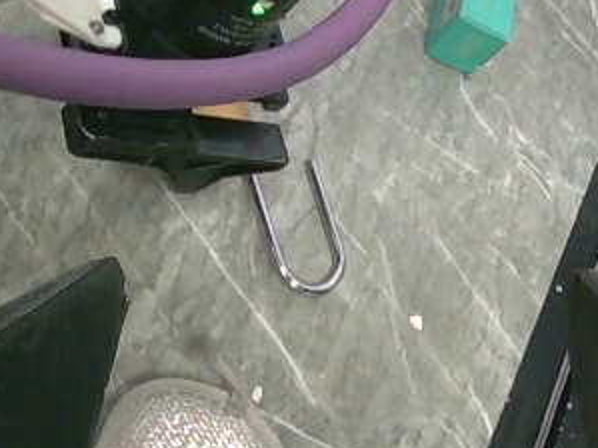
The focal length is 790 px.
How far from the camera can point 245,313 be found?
0.425m

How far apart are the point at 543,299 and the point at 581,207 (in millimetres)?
84

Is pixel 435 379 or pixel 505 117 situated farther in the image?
pixel 505 117

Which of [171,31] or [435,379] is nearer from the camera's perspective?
[171,31]

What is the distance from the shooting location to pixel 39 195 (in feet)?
1.337

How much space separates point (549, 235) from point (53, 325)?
447 millimetres

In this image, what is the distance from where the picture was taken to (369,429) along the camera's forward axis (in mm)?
428

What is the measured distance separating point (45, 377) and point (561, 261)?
1.480 ft

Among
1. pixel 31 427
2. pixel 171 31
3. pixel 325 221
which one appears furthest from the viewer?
pixel 325 221

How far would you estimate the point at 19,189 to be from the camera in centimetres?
40.5

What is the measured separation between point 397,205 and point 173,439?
19.5 centimetres

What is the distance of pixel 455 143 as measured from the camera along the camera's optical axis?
51.6cm

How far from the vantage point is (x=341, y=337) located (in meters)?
0.440

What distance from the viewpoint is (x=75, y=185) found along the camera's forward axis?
0.416 metres

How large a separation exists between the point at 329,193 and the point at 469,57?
0.481 feet

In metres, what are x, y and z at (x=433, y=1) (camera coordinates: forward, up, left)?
(0.550, 0.160, -0.097)

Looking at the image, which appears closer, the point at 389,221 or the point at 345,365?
the point at 345,365

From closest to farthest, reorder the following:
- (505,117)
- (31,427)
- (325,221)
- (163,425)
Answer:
(31,427), (163,425), (325,221), (505,117)

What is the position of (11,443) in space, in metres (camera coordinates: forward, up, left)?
(0.110, -0.029, 0.038)

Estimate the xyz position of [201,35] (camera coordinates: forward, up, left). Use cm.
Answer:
(30.3, 7.3, 3.7)

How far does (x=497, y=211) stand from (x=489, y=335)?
8.5cm

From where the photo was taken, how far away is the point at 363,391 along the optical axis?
1.423 feet

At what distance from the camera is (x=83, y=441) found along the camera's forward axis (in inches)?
5.35
